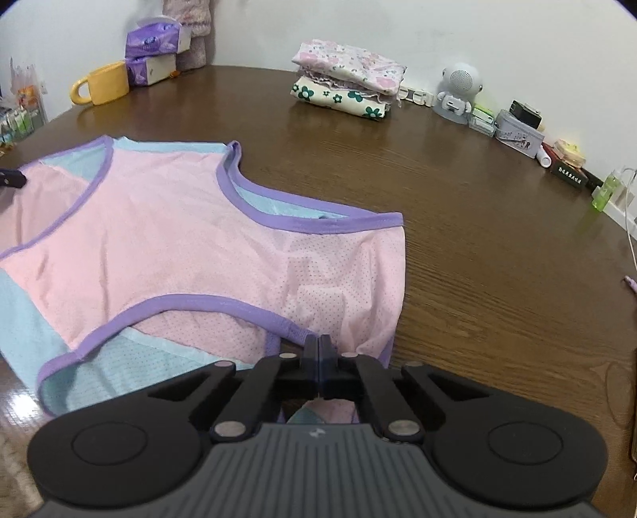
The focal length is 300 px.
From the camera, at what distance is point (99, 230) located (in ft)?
0.682

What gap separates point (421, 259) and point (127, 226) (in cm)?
25.0

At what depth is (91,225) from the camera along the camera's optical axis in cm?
21.0

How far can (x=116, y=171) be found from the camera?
0.866 feet

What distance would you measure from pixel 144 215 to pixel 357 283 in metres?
0.188

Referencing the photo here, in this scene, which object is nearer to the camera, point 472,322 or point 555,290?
point 472,322

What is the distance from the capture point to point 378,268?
20.2 centimetres

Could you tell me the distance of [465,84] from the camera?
0.446 metres

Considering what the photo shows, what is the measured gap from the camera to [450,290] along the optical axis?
21.5 cm

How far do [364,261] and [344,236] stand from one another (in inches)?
1.12

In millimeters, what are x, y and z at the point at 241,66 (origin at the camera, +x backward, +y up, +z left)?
(-639, 541, 205)

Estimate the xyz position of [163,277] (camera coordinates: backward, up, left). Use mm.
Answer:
(-186, -6, 108)

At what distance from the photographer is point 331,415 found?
0.131m

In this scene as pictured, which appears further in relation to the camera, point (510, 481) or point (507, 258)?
point (507, 258)

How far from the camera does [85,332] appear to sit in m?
0.149

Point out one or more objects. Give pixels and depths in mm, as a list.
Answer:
- brown wooden table [478, 223]: 279 mm
- small white robot-shaped speaker [458, 90]: 467 mm

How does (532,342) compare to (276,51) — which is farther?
(276,51)

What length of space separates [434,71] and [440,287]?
21.93 inches
